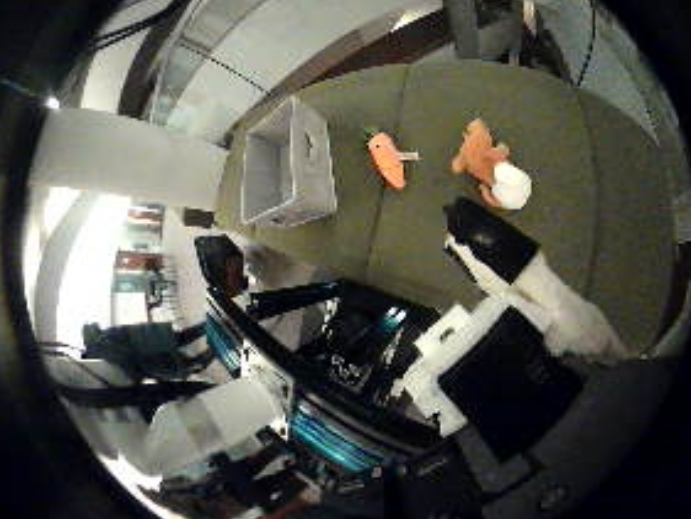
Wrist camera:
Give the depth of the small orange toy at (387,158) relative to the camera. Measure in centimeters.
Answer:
The camera is 39.1cm from the small orange toy at (387,158).
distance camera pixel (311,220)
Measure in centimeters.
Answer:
Pixel (311,220) sits about 57.9cm away.
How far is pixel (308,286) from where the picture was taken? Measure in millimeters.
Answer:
Approximately 534mm.
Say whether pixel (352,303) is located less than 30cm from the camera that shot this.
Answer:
No.
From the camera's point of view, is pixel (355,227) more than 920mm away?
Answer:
No.
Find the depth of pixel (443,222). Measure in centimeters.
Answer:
The camera is 38.1cm from pixel (443,222).
